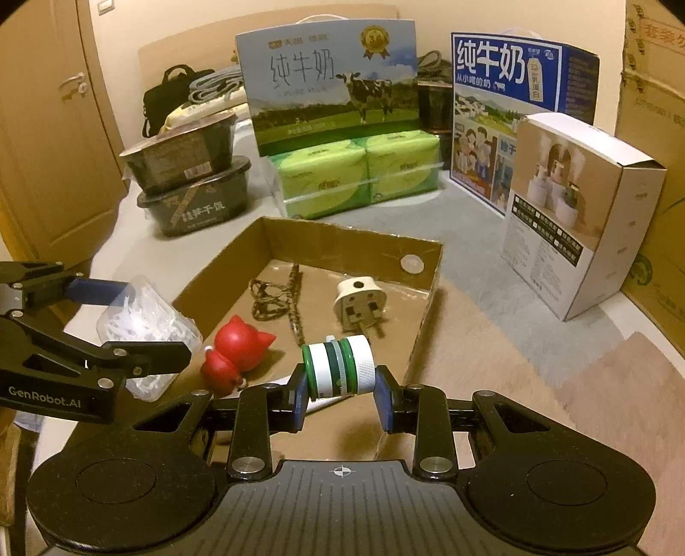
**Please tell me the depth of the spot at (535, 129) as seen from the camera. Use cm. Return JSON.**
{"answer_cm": 23.9}

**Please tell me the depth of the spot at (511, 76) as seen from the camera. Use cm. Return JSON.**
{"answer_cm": 30.1}

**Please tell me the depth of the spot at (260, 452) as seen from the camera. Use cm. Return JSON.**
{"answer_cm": 6.3}

